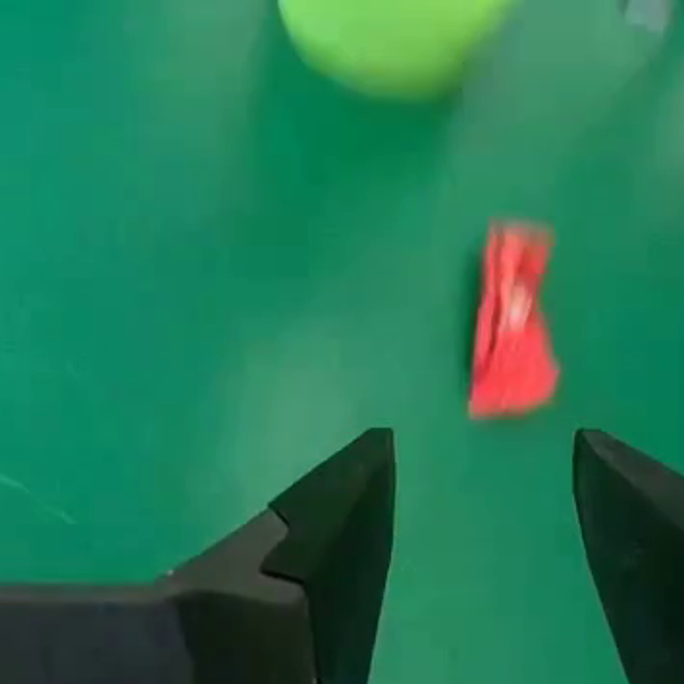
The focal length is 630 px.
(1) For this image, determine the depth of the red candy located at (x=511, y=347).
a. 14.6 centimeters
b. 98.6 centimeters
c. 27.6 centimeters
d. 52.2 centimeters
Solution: c
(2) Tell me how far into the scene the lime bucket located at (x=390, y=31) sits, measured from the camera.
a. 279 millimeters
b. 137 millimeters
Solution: a
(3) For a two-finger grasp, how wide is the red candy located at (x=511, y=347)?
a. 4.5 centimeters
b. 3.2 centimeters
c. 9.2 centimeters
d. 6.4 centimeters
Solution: b
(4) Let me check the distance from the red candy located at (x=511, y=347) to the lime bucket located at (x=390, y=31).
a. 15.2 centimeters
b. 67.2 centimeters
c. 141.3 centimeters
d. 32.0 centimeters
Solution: a
